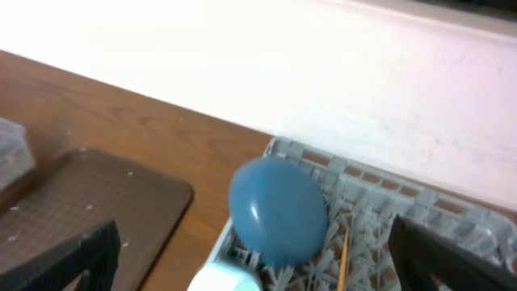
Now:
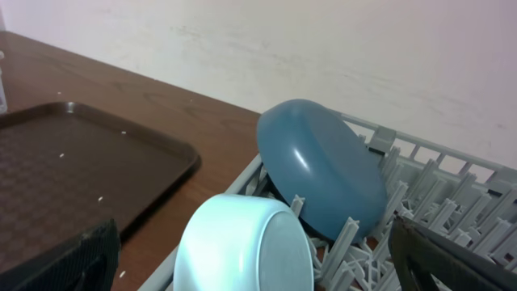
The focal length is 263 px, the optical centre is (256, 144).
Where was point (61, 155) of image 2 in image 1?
[89, 207]
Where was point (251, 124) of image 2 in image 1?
[236, 142]
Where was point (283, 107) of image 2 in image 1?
[248, 176]
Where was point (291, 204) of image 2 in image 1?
[250, 259]
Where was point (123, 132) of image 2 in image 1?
[130, 173]
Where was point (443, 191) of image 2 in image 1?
[382, 202]
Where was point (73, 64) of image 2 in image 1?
[71, 89]
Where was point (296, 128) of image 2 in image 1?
[254, 200]
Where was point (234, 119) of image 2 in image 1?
[219, 137]
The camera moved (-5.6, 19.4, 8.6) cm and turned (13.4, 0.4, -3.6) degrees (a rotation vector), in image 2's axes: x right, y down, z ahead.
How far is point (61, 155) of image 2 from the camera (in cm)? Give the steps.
Match in image 1: (89, 207)
Lens distortion: small
Without the rotation = (89, 207) rotated by (-13.4, -0.4, 3.6) degrees = (66, 266)
Parallax in y = 266 - 155 = 111 px
Pixels from centre = 266 - 144 = 122 px
Depth = (focal length × move down - pixels from centre × move ahead) / parallax = (263 × 19.4 - 122 × 8.6) / 111 = (5102.2 - 1049.2) / 111 = 4053 / 111 = 36.5 cm
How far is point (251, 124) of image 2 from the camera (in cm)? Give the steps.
Match in image 1: (236, 142)
Lens distortion: small
Without the rotation = (236, 142) rotated by (-13.4, -0.4, 3.6) degrees = (232, 203)
Parallax in y = 203 - 124 = 79 px
Pixels from centre = 203 - 144 = 59 px
Depth = (focal length × move down - pixels from centre × move ahead) / parallax = (263 × 19.4 - 59 × 8.6) / 79 = (5102.2 - 507.4) / 79 = 4594.8 / 79 = 58.2 cm
